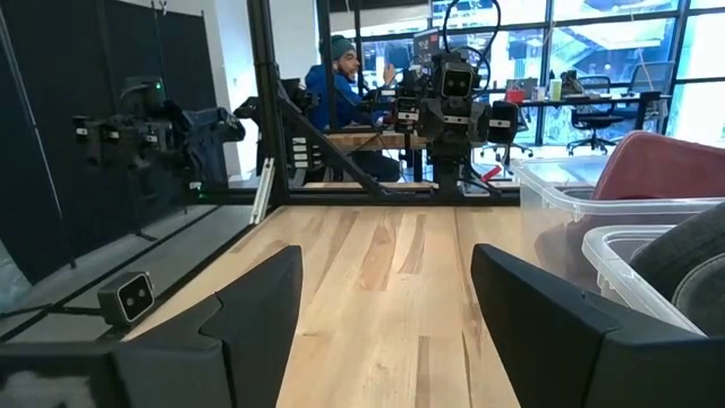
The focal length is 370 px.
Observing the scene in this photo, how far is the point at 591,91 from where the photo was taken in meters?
3.811

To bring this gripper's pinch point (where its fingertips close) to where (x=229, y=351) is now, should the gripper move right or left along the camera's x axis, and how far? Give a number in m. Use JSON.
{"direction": "left", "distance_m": 0.032}

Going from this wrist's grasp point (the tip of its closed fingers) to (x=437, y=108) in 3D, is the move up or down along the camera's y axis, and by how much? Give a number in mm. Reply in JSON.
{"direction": "up", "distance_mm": 161}

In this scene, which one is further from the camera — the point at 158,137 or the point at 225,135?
the point at 225,135

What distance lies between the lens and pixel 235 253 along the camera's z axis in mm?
595

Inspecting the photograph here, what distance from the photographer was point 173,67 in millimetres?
2935

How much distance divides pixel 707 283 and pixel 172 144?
85.3 centimetres

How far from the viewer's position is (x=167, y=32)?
2.857m

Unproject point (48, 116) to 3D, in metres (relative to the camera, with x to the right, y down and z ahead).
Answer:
(-1.874, -0.530, 2.182)

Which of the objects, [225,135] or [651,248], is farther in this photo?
[225,135]

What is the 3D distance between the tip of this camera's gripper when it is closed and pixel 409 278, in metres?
0.396

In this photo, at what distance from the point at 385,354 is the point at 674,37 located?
4705 millimetres

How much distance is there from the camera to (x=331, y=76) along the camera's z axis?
202.0 cm

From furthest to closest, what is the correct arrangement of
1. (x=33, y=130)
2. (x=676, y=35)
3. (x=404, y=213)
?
(x=676, y=35) → (x=33, y=130) → (x=404, y=213)

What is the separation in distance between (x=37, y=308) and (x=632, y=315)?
279.7cm

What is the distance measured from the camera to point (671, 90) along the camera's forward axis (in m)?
3.618

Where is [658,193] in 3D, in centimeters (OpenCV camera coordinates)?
(34.4, -1.3, 42.2)

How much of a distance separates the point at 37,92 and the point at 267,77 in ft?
7.298

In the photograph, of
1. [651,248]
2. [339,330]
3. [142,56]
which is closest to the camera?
[651,248]

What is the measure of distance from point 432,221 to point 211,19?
131.61 inches

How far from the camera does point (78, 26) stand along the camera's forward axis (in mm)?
2303

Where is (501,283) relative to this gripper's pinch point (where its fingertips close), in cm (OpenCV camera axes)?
(2.6, 0.2, -1.4)

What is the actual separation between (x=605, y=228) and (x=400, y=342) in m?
0.216

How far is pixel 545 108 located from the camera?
3.808m

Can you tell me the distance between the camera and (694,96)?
11.702 feet

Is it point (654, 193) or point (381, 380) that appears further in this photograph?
point (654, 193)

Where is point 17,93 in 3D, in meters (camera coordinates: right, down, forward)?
(-1.939, -0.627, 2.060)
